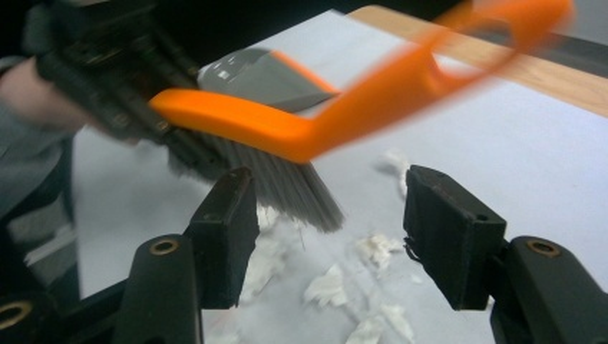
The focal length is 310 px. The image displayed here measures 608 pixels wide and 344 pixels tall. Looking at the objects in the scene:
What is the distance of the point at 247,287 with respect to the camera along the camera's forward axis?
250mm

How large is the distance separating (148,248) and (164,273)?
0.01m

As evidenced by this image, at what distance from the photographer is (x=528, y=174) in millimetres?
276

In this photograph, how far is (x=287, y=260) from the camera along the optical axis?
26.3 cm

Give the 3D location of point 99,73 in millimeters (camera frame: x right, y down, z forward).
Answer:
(-122, -60, 186)

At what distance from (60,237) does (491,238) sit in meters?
0.44

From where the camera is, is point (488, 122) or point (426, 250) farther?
point (488, 122)

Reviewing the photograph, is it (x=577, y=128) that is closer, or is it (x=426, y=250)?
(x=426, y=250)

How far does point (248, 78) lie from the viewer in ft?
1.57

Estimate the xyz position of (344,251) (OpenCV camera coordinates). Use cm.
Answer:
(3.5, 6.6, 25.9)

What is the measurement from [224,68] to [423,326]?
0.44 meters

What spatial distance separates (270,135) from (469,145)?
0.791 feet

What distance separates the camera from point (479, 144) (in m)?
0.31

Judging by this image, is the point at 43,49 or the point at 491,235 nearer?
the point at 491,235

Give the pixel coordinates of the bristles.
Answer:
[287,188]

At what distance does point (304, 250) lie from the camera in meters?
0.27

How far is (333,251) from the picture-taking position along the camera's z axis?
26.1 centimetres

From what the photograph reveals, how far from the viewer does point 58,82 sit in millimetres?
184
